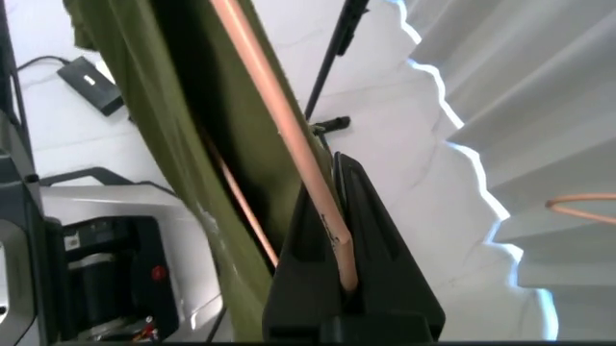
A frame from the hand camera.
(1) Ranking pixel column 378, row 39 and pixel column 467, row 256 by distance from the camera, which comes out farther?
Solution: Of the pair pixel column 378, row 39 and pixel column 467, row 256, the one farther out is pixel column 378, row 39.
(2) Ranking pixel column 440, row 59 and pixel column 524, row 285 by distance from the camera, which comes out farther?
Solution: Of the pair pixel column 440, row 59 and pixel column 524, row 285, the one farther out is pixel column 440, row 59.
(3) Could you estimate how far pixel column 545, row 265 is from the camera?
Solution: The range from the camera to pixel column 545, row 265 is 1.035m.
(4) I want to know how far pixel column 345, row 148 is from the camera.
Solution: Pixel column 345, row 148 has a depth from the camera of 1.181m.
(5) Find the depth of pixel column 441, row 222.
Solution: By my estimate, pixel column 441, row 222 is 1.161m from the camera.
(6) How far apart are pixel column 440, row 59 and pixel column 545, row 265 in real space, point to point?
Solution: The estimated distance from pixel column 545, row 265 to pixel column 440, row 59 is 0.871m.
